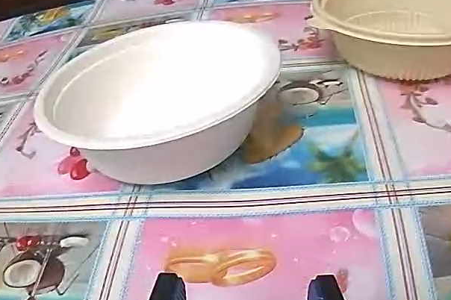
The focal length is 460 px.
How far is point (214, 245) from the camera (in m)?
0.23
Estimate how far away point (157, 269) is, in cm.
22.5
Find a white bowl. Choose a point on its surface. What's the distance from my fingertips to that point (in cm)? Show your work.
Where the fingertips would meet: pixel (246, 295), depth ≈ 12.9 cm
White bowl: pixel (157, 104), depth ≈ 31.9 cm
Forward = object depth - fingertip depth = 31.9 - 12.9 = 19.0 cm
Right of the fingertips ≈ -6.1 cm
Down from the fingertips ≈ -8.2 cm
Total distance = √(forward² + right² + down²) = √(19.0² + (-6.1)² + (-8.2)²) = 21.6 cm
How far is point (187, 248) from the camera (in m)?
0.23
